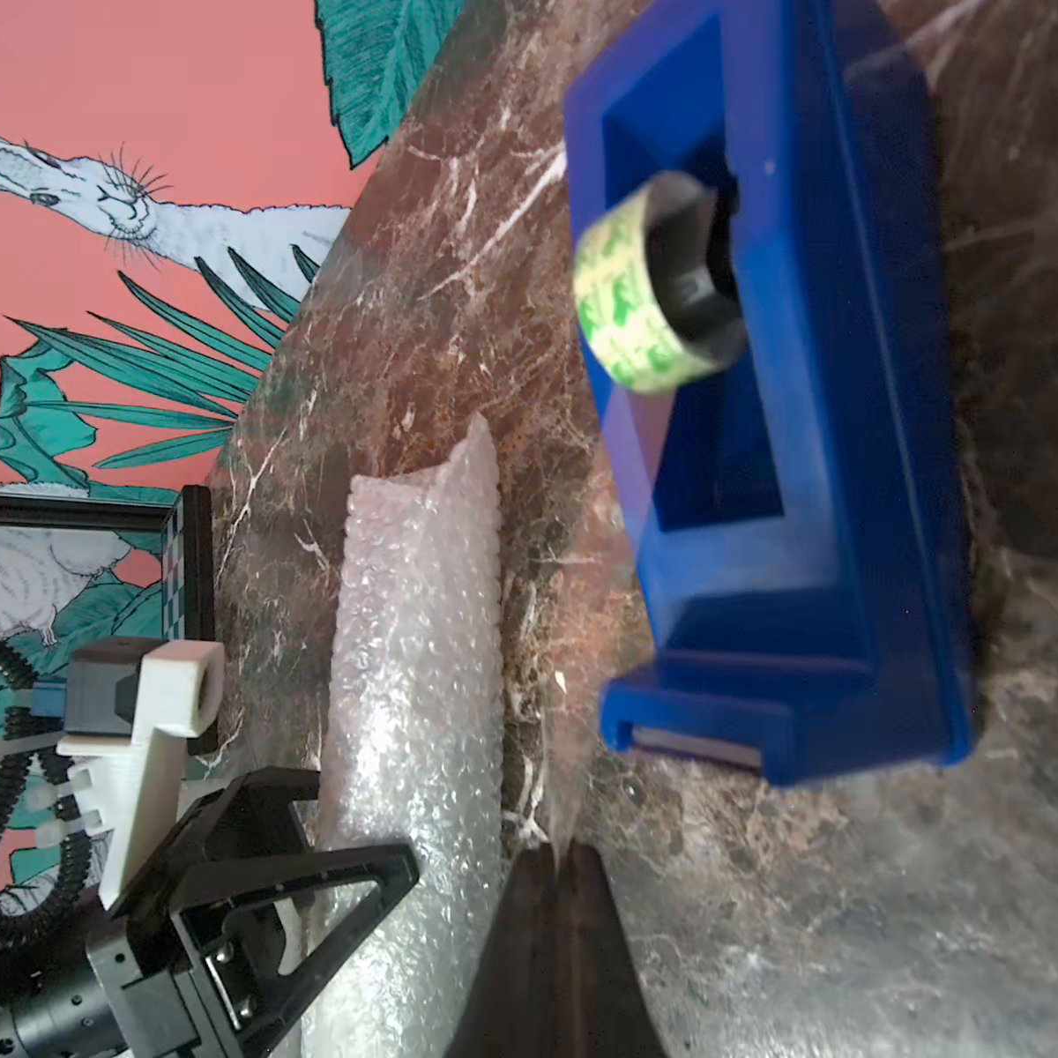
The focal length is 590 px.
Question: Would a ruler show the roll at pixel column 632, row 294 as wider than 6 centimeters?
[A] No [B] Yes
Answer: A

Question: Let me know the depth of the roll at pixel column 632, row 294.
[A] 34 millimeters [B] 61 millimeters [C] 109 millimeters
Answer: C

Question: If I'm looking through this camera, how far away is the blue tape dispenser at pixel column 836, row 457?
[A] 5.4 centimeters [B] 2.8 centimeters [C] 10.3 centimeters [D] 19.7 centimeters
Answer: C

